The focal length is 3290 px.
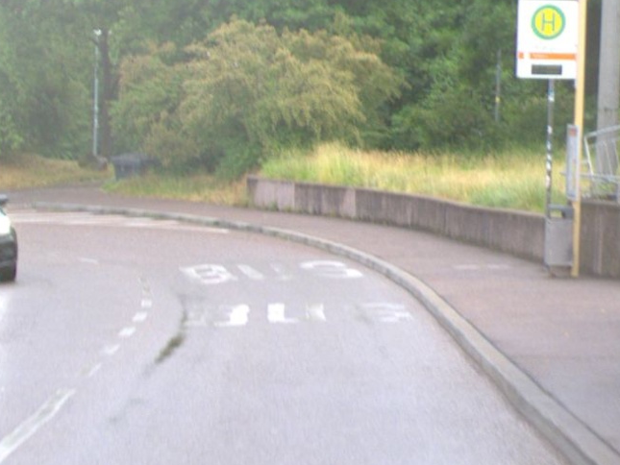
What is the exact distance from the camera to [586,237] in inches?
1555

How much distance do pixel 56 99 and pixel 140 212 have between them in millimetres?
13182

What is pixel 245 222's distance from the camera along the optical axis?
56707 millimetres

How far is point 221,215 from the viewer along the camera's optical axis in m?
58.1

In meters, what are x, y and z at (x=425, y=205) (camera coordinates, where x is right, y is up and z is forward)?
(1.87, 0.44, 53.38)

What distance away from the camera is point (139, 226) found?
5832 cm

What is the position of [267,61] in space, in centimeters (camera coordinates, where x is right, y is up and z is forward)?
(-82, 328, 6363)

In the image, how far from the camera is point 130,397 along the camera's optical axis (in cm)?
2256

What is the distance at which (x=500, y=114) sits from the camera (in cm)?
7545

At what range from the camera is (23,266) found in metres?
44.3

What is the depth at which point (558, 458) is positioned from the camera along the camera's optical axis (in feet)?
57.7

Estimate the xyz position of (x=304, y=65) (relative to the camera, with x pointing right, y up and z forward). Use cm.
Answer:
(-12, 318, 6338)

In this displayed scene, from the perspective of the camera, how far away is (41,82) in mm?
73594
